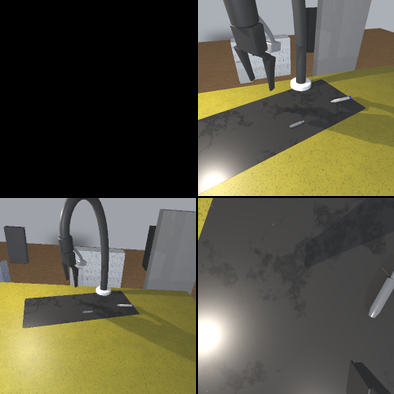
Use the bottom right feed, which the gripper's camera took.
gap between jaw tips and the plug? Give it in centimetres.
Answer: 15.7 cm.
